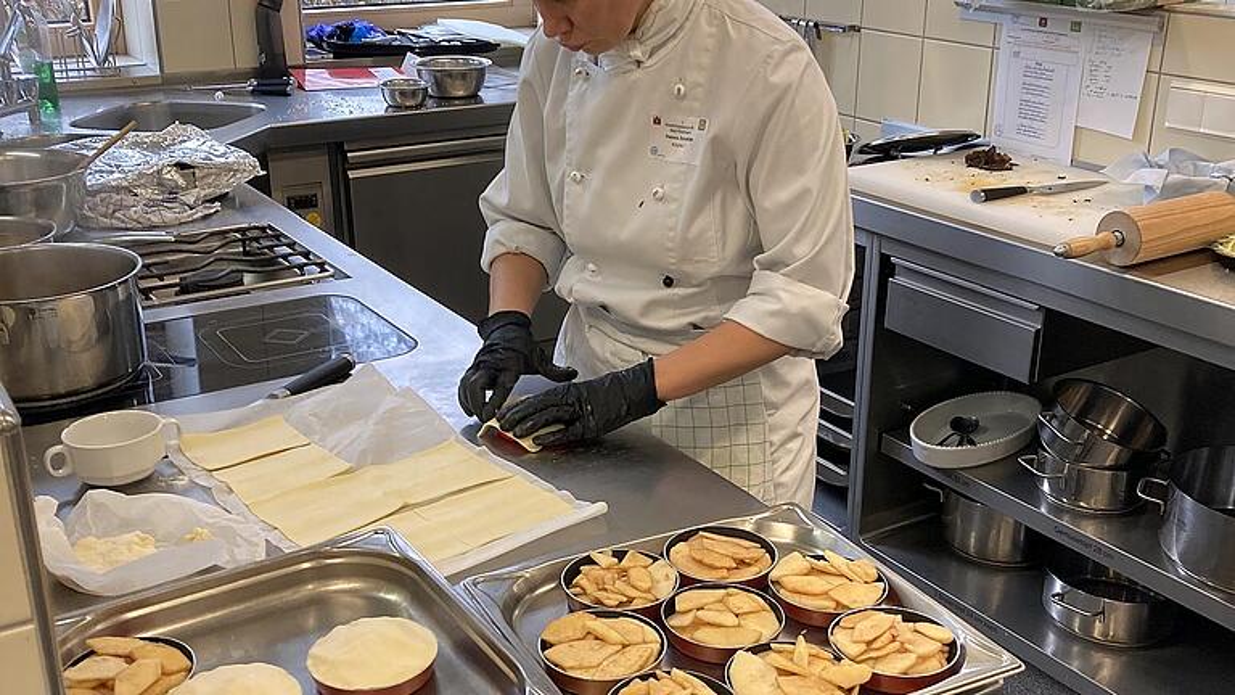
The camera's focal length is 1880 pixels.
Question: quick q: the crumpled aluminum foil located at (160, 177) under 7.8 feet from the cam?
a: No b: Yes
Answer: a

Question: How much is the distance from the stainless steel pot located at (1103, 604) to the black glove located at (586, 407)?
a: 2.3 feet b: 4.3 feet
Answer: b

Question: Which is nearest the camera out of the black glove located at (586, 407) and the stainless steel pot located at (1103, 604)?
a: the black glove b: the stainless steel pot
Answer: a

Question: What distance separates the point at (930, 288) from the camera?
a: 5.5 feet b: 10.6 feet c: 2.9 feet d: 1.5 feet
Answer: b

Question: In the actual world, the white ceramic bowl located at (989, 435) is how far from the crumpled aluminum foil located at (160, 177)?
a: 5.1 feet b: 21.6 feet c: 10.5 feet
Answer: a

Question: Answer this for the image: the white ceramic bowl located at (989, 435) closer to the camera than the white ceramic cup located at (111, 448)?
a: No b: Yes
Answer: a

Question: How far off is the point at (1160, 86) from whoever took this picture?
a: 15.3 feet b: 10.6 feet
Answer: b

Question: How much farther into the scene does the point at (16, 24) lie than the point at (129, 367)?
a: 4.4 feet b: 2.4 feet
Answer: a

